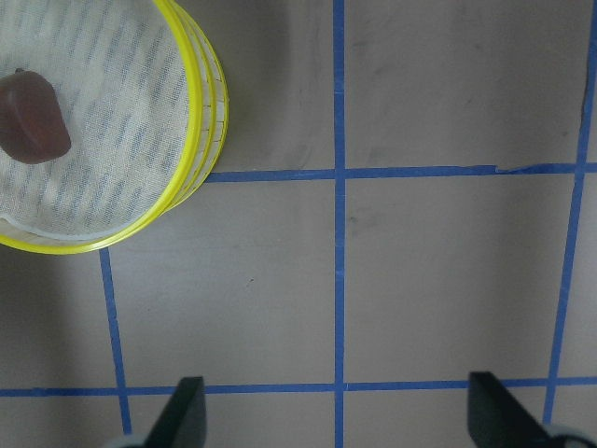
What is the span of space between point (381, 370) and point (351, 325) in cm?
6.4

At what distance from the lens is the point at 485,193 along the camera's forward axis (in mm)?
428

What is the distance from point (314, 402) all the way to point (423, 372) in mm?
125

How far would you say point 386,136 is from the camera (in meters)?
0.415

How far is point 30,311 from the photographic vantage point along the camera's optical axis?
459 mm

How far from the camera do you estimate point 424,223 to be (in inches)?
17.15

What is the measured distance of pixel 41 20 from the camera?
31.1cm

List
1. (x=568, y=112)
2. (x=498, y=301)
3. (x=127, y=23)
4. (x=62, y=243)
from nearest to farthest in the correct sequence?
1. (x=127, y=23)
2. (x=62, y=243)
3. (x=568, y=112)
4. (x=498, y=301)

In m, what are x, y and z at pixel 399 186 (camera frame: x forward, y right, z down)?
(0.426, 0.094, -0.035)

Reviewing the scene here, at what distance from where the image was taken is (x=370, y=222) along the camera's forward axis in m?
0.435

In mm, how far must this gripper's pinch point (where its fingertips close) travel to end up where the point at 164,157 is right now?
236

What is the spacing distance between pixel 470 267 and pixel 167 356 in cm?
33.8

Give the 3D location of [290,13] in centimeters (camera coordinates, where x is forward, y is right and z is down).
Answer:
(39.0, -1.2, -18.8)

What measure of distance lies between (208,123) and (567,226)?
0.365 m

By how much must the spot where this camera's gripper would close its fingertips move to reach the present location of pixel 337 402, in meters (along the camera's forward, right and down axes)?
(0.325, 0.026, 0.144)

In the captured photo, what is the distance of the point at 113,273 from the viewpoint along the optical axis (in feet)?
1.473

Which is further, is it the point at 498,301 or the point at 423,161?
the point at 498,301

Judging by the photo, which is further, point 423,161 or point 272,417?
point 272,417

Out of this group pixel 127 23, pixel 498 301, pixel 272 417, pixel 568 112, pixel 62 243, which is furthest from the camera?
pixel 272 417

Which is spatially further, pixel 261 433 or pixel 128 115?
pixel 261 433

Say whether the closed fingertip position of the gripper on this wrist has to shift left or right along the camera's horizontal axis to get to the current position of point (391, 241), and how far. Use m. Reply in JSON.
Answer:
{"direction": "right", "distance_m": 0.078}

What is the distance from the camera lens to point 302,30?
0.393m

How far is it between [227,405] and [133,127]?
0.324 metres

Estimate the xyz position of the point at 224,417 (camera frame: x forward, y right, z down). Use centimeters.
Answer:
(49.0, -9.1, 22.4)

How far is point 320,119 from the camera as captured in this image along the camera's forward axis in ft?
1.350

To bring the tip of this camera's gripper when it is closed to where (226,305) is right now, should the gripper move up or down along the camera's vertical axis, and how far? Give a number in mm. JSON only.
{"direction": "down", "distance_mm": 30}

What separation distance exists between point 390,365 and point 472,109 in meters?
0.280
